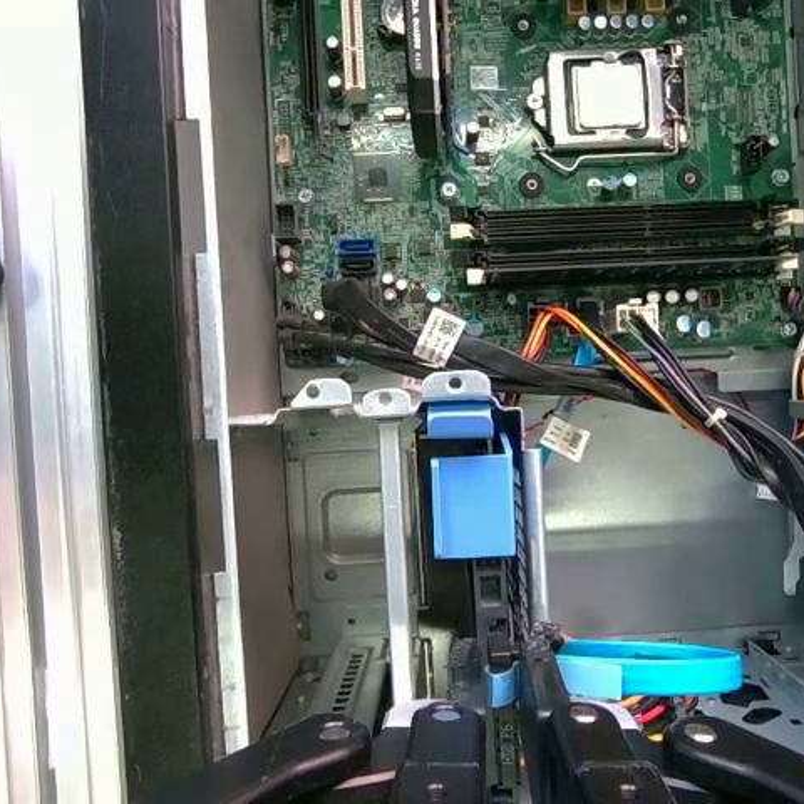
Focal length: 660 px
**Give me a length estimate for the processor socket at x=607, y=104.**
0.075 m

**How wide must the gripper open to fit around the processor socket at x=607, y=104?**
0.049 m

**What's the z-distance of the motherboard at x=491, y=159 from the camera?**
0.310 m

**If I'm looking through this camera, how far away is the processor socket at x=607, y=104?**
0.308 m

